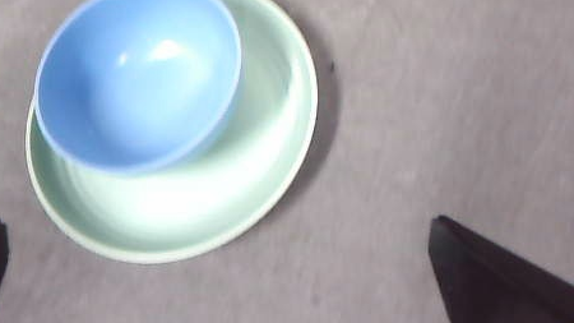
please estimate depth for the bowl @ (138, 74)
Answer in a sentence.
The depth is 41.6 centimetres.
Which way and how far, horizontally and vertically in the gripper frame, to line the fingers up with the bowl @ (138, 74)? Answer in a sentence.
The gripper should go 5.8 centimetres left and 6.3 centimetres down.
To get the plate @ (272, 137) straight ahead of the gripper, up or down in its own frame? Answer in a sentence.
It's down in the gripper's frame.
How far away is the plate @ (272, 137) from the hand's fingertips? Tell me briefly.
My estimate: 25.4 centimetres.
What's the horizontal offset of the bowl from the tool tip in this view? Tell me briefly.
Just about 5.8 centimetres left.
